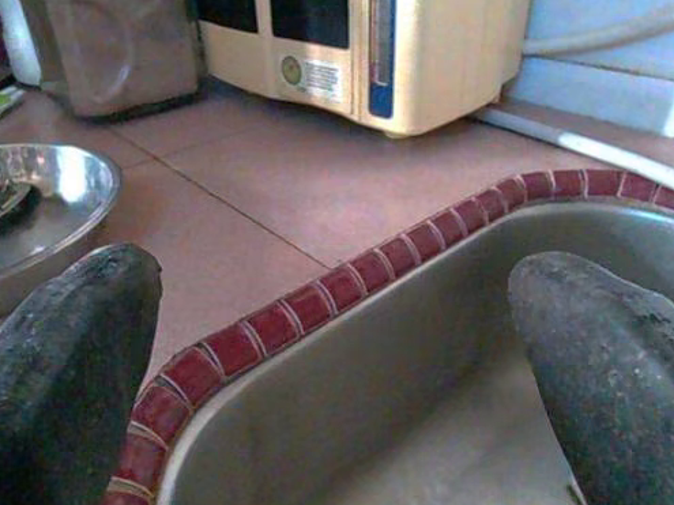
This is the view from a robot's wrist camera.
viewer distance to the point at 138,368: 8.4 centimeters
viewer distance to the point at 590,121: 38.9 centimeters
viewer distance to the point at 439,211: 29.5 centimeters
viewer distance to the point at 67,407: 6.1 centimeters
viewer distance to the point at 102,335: 7.1 centimeters
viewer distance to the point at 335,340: 24.2 centimeters
